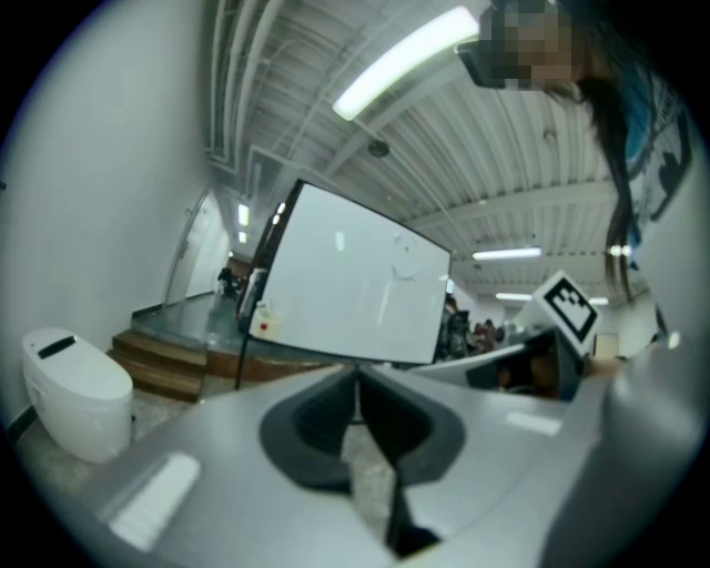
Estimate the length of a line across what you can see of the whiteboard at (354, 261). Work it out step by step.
True size ≈ 91.4 cm
Edges: (333, 356), (367, 207)
Size in pixels = √((367 - 333)² + (356 - 207)²) = 153 px
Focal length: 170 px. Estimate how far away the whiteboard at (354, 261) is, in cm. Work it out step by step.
Distance = focal length · true size / size in pixels = 170 · 91.4 / 153 = 101.6 cm
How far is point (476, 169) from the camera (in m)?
1.50
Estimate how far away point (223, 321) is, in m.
2.55
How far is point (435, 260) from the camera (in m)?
1.20
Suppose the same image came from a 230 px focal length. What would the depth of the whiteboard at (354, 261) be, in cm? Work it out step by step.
Distance = focal length · true size / size in pixels = 230 · 91.4 / 153 = 137.4 cm
